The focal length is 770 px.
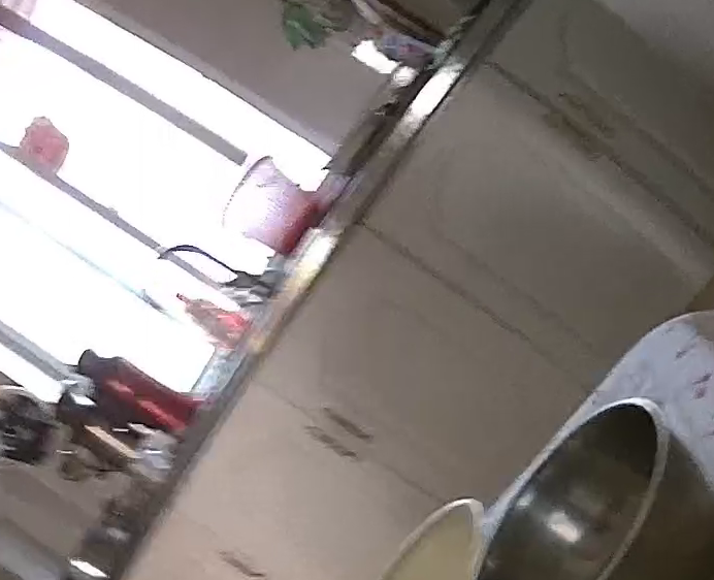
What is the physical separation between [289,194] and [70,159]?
2.274 feet

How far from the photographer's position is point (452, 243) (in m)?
1.364

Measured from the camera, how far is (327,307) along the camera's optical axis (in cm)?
142.6

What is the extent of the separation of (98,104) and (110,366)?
2.398ft

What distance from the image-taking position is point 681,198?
1.274 meters

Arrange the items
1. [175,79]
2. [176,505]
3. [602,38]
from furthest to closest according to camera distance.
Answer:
[175,79], [176,505], [602,38]

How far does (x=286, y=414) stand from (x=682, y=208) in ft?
2.761

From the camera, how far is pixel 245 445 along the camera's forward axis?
1518mm

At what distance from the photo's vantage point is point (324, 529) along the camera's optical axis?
1539mm

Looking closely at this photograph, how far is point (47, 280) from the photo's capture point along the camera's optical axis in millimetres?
2118

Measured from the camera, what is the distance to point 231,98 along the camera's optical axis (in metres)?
1.956

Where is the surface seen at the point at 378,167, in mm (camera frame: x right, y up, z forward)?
(35, 218, 1351)

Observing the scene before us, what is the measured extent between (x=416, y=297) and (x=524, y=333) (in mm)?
208

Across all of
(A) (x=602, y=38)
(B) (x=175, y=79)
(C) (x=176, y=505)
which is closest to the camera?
(A) (x=602, y=38)

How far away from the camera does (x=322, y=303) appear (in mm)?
1427

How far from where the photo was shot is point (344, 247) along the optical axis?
1394mm

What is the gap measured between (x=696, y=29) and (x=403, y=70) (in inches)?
40.64

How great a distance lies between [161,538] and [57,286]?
0.882 meters

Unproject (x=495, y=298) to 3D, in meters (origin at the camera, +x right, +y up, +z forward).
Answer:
(0.249, -0.013, 1.376)

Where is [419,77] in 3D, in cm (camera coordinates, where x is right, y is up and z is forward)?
(10.7, 38.8, 135.5)

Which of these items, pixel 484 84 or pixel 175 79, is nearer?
pixel 484 84

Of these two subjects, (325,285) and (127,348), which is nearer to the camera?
(325,285)

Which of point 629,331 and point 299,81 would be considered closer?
point 629,331
